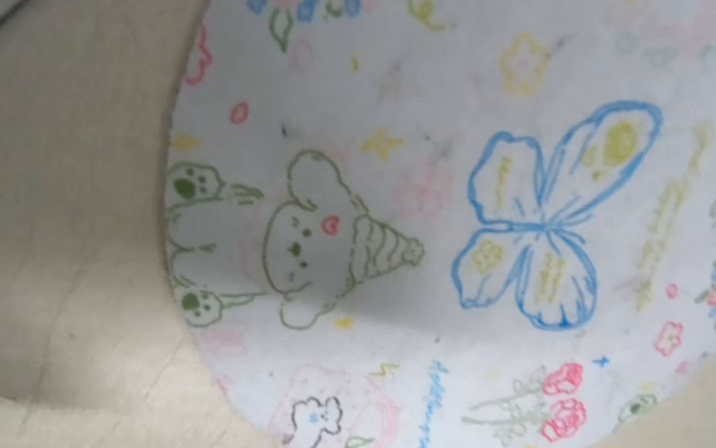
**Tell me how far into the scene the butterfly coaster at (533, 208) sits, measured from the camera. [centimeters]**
13 cm.

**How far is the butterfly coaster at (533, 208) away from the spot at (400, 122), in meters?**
0.04 m.

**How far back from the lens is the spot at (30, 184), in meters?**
0.09 m.

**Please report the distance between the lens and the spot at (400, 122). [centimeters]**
11 cm.

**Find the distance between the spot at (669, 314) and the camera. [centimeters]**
16 cm.

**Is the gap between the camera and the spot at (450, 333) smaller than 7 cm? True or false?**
False.

